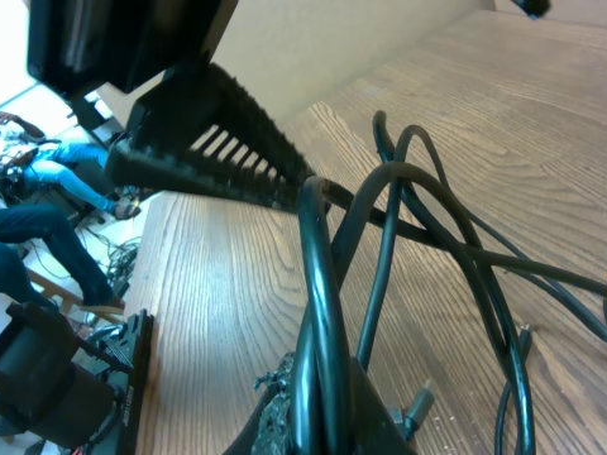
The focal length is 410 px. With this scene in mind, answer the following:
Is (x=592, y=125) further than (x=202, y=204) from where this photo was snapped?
No

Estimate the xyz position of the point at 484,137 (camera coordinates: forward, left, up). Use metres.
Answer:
(0.498, -0.228, 0.113)

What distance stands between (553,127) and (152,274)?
0.587 meters

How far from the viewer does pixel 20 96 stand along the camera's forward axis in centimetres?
330.1

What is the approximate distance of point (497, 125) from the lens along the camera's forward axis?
50.2cm

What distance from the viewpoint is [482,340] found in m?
0.311

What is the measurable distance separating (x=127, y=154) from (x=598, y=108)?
0.505 meters

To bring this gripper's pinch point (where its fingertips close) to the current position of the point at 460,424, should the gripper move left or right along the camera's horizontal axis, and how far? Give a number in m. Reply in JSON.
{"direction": "right", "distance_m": 0.102}

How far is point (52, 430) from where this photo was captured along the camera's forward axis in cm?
37.1

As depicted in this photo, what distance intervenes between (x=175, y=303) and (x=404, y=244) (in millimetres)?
316

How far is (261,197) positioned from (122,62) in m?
0.061

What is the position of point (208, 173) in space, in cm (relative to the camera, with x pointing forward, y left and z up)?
(14.3, 3.2, 1.8)

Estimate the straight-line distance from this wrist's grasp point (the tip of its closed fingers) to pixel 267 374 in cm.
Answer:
31.9

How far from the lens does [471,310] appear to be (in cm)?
33.6

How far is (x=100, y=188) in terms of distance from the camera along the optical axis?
3.352 meters

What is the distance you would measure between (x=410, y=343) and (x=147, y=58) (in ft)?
0.956

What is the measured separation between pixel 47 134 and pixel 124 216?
946 mm

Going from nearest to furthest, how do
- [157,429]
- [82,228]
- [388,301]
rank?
[388,301] < [157,429] < [82,228]

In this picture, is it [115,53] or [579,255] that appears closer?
[115,53]

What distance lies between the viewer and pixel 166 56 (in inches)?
5.74

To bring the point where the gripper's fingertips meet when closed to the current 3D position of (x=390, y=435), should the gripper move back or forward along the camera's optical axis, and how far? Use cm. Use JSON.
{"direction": "back", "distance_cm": 3.6}

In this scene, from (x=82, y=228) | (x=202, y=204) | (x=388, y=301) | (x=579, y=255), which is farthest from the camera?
(x=82, y=228)

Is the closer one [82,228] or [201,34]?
[201,34]

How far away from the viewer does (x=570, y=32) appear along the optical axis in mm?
581

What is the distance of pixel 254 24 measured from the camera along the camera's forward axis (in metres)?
0.779

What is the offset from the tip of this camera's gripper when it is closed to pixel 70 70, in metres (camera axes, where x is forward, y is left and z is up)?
(0.027, 0.073, 0.080)

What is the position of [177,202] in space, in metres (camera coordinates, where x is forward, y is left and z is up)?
(0.814, 0.242, 0.048)
